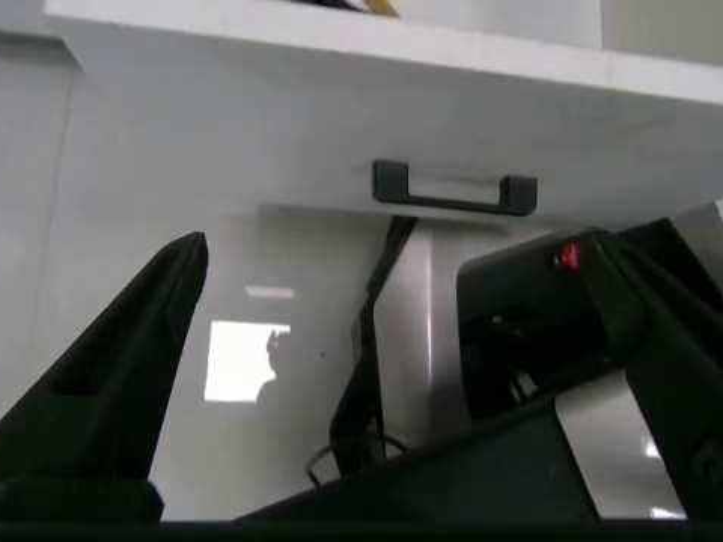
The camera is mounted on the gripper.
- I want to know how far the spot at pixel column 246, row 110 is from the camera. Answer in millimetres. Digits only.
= 227
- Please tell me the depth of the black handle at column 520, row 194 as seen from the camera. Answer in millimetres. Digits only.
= 298
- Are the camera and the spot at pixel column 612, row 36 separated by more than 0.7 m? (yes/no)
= no
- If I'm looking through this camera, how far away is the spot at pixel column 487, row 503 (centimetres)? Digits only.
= 26.5
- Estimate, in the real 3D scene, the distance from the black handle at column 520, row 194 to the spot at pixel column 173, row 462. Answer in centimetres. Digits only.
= 59.3
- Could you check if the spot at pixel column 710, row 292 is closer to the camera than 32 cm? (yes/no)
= no
